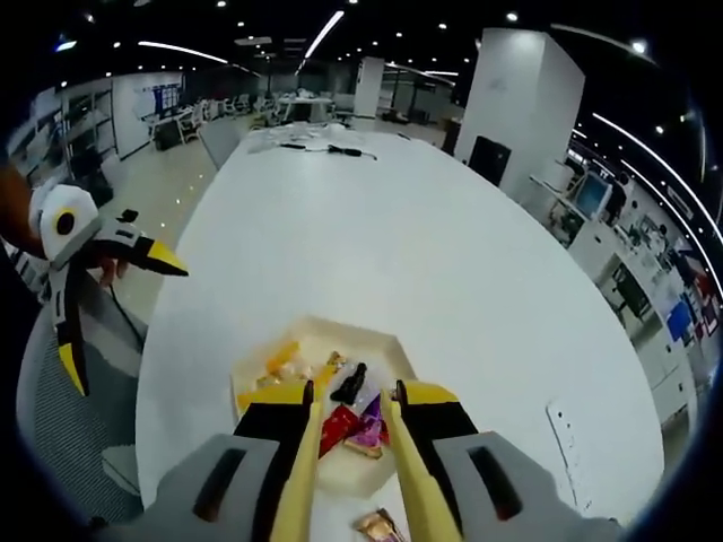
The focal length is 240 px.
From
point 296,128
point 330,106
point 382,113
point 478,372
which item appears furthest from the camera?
point 382,113

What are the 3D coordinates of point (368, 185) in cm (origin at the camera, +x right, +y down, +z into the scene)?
(3.5, -27.1, 67.1)

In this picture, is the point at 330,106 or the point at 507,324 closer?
the point at 507,324

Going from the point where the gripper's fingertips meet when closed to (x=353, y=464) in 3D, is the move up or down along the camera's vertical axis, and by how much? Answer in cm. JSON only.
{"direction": "down", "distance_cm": 13.9}

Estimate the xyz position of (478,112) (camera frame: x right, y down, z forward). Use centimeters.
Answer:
(148.0, -201.2, 211.8)

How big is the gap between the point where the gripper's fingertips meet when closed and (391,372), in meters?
0.160

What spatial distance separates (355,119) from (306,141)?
5.037 m

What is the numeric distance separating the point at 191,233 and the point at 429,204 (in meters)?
0.617

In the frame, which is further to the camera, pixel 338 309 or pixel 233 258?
pixel 233 258

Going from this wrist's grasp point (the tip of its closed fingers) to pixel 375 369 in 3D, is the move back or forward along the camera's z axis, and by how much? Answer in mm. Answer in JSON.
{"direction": "forward", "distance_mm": 148}

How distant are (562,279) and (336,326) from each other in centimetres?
65.3

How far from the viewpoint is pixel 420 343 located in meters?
0.318

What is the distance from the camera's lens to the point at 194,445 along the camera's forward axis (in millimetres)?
170

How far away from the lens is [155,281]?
132.5 centimetres

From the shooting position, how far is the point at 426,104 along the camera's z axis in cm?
458.3

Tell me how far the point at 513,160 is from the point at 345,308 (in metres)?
2.676

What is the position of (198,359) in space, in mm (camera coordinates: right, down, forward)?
(-206, 107, 247)

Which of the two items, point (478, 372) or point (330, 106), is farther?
point (330, 106)

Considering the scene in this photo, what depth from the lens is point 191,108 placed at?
11.242ft

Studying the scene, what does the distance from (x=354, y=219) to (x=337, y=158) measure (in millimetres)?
455

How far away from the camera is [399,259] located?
1.453 feet

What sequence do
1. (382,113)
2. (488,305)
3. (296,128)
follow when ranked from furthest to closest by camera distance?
(382,113) > (296,128) > (488,305)

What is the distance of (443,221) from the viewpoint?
0.582 metres

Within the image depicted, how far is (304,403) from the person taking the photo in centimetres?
7.9

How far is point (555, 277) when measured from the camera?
50.0cm

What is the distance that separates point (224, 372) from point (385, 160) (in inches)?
36.42

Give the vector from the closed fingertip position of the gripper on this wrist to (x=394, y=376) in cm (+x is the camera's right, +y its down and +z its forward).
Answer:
(3.4, 6.5, 14.0)
